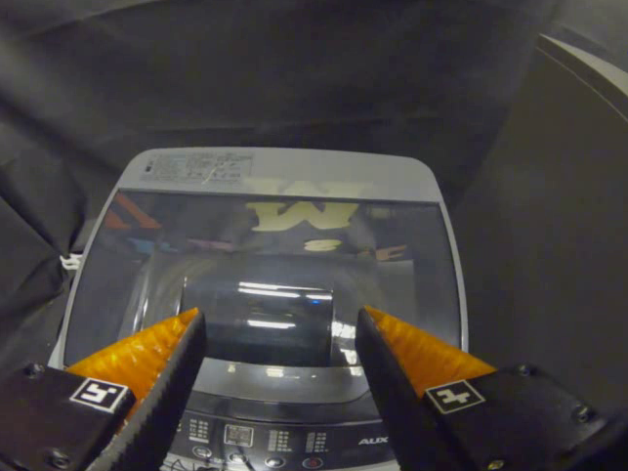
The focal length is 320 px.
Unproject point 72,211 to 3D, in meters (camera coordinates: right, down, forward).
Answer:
(-0.755, -0.055, 0.777)

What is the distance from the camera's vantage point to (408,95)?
0.550 meters

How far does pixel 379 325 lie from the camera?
0.474 ft

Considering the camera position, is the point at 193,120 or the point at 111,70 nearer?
the point at 111,70

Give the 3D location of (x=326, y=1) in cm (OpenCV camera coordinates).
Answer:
(3.0, -41.3, 35.9)

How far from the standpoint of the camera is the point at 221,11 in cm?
35.3

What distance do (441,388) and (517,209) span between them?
23.5cm

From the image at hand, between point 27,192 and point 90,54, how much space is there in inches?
21.85

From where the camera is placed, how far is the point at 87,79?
41.6 centimetres

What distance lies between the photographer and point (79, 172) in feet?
2.155

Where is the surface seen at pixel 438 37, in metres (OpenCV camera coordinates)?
(0.240, -0.397, 0.428)

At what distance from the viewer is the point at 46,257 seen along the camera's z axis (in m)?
0.817

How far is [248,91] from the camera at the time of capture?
514 mm

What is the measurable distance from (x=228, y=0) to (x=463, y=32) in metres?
0.428

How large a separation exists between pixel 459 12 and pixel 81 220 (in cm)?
120.4

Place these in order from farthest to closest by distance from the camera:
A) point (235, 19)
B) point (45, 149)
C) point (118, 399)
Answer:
point (45, 149) > point (235, 19) > point (118, 399)

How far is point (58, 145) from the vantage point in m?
0.555

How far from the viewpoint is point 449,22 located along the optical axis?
396 mm

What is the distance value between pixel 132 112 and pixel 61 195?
45.1cm

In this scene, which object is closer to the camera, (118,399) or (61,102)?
(118,399)

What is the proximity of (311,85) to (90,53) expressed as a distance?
0.436 meters

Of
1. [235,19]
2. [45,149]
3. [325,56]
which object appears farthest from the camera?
[45,149]

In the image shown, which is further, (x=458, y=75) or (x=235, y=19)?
(x=458, y=75)
